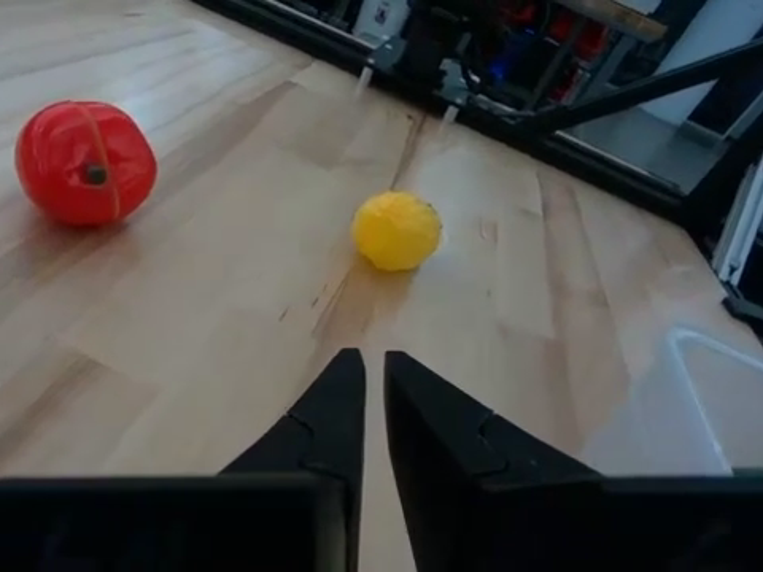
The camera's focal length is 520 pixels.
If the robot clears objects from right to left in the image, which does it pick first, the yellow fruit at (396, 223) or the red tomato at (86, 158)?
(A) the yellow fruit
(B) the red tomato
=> (A) the yellow fruit
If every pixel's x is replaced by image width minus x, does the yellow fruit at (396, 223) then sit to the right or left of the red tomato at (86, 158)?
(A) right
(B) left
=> (B) left
